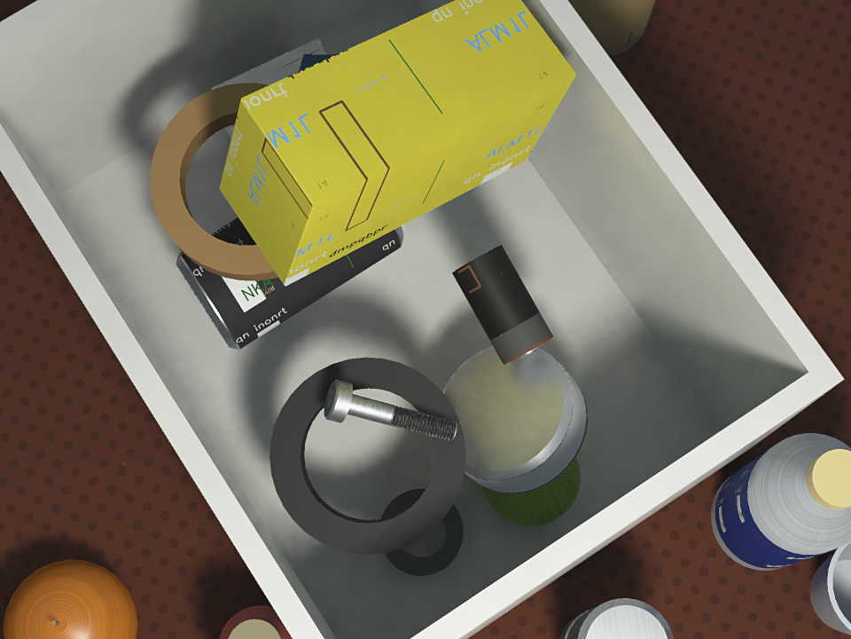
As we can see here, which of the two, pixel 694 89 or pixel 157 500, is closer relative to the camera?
pixel 157 500

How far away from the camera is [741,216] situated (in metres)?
1.040

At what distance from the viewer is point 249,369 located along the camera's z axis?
3.319 ft

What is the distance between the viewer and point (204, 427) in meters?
1.003

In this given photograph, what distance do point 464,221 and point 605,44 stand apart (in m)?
0.152

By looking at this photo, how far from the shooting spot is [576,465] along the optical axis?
3.118 feet

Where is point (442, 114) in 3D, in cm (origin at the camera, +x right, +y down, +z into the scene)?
(0.9, -10.3, 79.0)

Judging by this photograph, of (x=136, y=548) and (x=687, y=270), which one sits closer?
(x=687, y=270)

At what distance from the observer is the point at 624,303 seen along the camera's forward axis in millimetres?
1023

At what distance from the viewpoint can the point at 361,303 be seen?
1022 mm

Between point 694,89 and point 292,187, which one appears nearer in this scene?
point 292,187

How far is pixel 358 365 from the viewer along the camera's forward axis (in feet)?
2.919

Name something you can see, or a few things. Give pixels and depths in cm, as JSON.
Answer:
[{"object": "battery", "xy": [503, 304], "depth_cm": 88.8}]

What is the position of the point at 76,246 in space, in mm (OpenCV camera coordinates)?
(-179, -37, 805)

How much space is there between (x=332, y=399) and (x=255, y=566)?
0.121 metres

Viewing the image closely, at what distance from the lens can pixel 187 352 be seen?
1.014 metres

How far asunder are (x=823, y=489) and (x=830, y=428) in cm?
20.7

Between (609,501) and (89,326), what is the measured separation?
0.354 m
